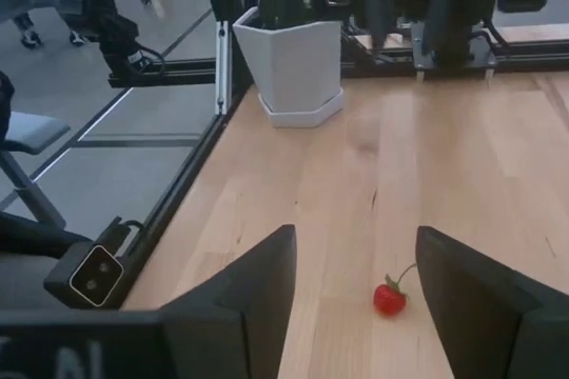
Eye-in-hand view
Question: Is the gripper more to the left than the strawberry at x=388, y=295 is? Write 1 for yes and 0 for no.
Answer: 1

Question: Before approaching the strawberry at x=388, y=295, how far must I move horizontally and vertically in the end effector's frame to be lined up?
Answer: right 4 cm, then down 12 cm

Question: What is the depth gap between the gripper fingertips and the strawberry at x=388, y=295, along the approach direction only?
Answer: ~14 cm

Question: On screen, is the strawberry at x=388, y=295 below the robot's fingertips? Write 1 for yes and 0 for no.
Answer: 1

